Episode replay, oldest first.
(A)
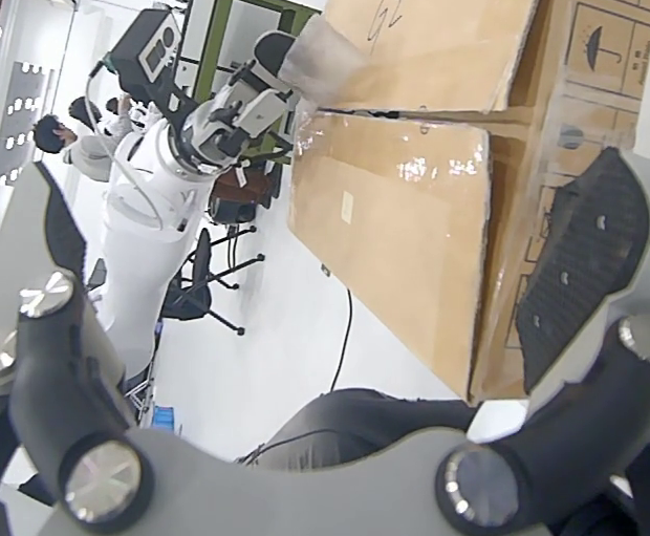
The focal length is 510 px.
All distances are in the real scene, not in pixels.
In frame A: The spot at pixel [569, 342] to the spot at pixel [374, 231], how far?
About 228 millimeters

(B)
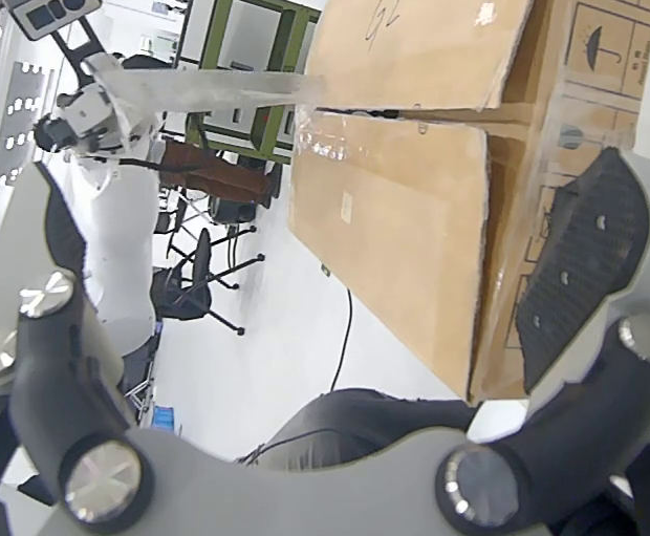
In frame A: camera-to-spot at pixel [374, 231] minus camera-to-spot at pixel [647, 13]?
About 123 millimeters

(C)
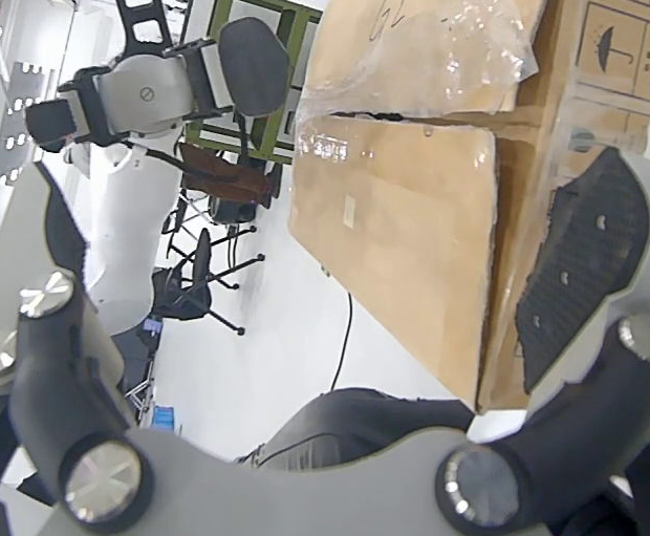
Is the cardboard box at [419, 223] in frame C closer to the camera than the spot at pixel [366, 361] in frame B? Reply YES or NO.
YES

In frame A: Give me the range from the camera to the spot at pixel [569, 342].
About 86 millimeters

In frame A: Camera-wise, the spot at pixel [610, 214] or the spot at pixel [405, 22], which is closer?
The spot at pixel [610, 214]

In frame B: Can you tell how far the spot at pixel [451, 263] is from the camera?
About 228 millimeters

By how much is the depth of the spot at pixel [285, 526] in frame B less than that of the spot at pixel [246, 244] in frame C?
3743 millimeters

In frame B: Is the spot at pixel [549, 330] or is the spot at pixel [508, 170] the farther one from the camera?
The spot at pixel [508, 170]

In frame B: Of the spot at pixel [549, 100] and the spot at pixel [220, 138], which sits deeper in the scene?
The spot at pixel [220, 138]

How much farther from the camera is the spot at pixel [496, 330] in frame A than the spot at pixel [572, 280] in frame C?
129 millimeters

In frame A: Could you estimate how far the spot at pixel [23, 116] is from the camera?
About 6026 millimeters

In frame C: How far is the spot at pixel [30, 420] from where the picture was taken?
About 72 millimeters

